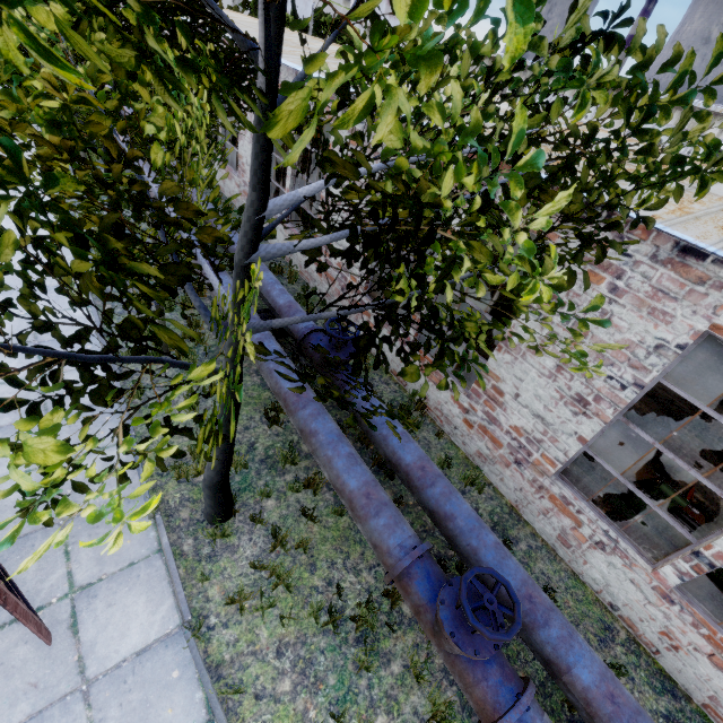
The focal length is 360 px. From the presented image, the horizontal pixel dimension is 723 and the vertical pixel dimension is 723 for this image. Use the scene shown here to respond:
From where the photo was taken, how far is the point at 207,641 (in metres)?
4.34

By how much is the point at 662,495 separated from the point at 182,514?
773 centimetres

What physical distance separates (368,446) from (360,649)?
10.2ft

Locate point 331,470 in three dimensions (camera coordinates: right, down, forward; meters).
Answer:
(-0.43, 1.57, 5.20)

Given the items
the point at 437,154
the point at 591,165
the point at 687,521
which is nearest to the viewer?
the point at 437,154

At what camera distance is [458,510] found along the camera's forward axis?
5.05 m

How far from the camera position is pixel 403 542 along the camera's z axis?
4.50 meters

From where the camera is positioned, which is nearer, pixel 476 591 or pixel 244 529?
pixel 476 591

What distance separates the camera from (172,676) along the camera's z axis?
13.3 feet

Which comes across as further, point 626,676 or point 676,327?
point 626,676

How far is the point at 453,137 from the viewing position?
8.87 feet

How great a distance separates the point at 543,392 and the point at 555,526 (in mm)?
2434

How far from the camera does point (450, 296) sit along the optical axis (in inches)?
98.9

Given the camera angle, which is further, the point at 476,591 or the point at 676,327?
the point at 676,327

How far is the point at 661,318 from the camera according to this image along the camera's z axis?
4480 mm

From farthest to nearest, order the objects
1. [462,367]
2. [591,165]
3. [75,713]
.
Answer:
[75,713] > [462,367] > [591,165]

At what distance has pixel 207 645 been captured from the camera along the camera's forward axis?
14.1 ft

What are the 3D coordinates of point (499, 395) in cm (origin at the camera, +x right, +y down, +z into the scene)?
(252, 63, 659)

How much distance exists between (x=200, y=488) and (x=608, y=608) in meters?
6.83

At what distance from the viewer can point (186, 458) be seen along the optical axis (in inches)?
236

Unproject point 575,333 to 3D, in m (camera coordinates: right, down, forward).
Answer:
(1.35, -0.17, 2.28)

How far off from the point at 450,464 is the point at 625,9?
650 centimetres

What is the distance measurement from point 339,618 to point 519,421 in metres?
4.18
